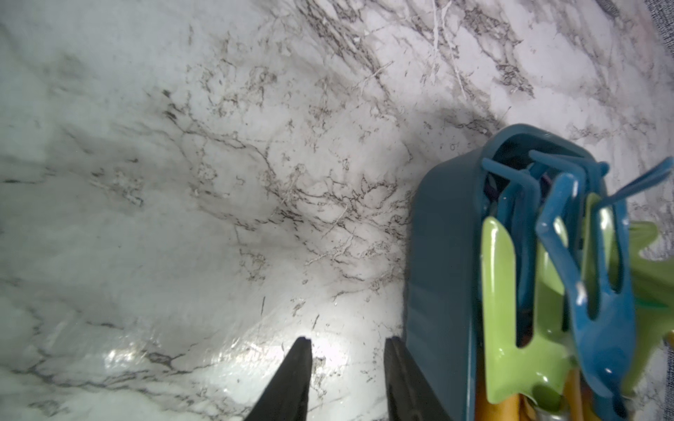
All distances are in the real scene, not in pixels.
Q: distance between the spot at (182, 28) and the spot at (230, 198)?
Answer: Around 8.3 centimetres
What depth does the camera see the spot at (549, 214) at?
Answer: Around 9.3 centimetres
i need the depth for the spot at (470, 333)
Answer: Around 11.2 centimetres
